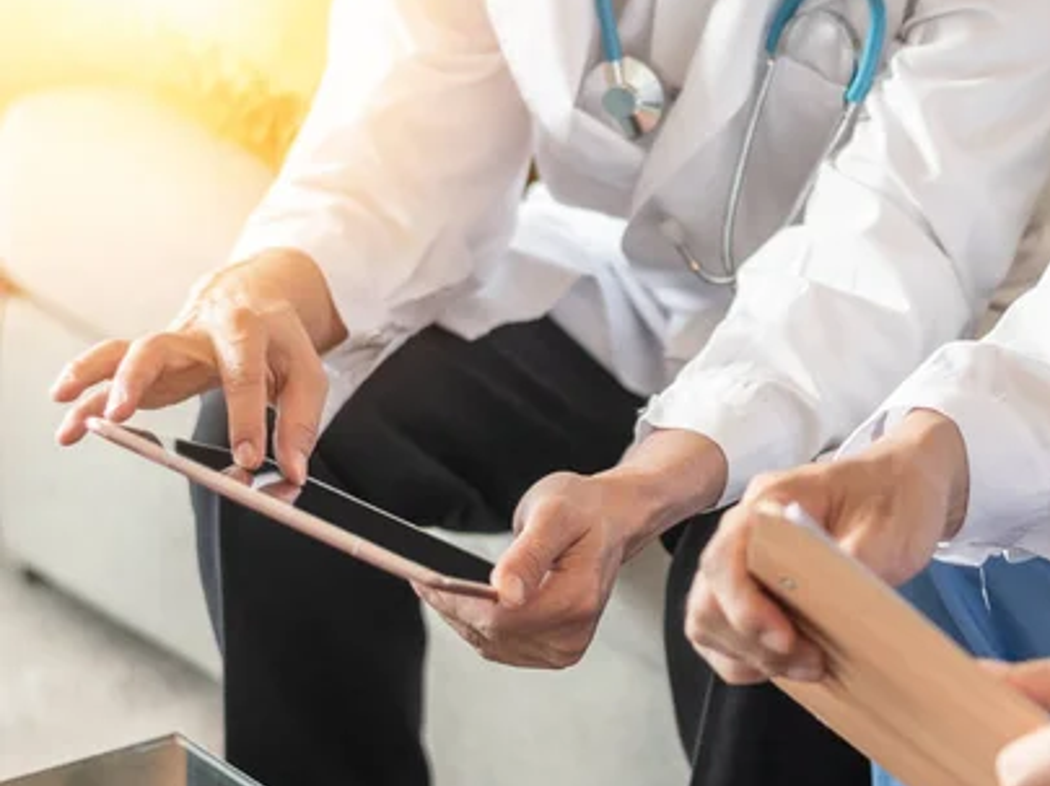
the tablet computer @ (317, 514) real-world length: 0.22 metres
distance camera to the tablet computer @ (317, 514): 1.56 metres
